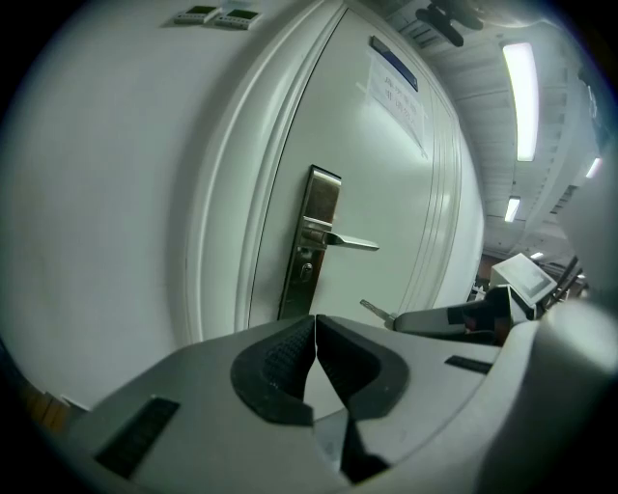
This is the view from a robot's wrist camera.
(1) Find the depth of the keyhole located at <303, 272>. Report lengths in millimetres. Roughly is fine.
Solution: 279
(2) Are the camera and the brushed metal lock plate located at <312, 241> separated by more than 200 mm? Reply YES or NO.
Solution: YES
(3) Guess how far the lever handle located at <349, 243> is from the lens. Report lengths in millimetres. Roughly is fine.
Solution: 241
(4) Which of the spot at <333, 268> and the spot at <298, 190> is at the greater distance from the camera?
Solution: spot at <333, 268>
